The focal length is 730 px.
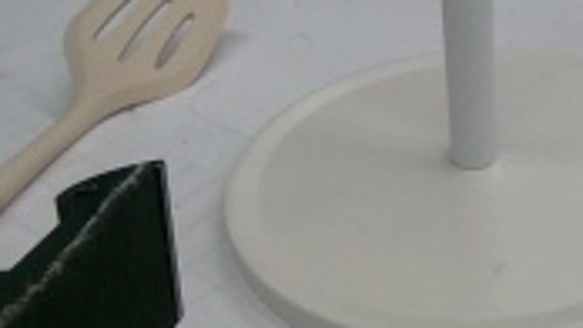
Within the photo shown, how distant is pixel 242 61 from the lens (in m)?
0.45

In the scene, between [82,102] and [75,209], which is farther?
[82,102]

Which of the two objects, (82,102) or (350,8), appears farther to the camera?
(350,8)

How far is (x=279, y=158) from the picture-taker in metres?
0.32

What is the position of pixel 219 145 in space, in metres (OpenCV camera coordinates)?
(-0.034, -0.009, 0.367)

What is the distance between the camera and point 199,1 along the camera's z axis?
18.05 inches

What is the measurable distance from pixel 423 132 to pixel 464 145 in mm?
37

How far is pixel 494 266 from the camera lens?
24.1cm

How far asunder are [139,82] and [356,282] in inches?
8.63

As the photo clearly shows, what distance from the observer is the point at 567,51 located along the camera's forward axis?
38.4 cm

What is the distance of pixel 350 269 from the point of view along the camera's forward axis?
0.25 m

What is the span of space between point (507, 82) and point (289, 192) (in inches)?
4.89

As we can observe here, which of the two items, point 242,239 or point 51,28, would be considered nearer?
point 242,239

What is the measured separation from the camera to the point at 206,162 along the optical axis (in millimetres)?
355

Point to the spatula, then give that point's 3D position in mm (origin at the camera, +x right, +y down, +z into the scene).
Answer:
[85,85], at (-110, -43, 414)

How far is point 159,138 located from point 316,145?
96 mm

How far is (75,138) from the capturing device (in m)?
0.40

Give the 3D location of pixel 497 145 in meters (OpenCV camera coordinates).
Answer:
(0.084, -0.007, 0.290)
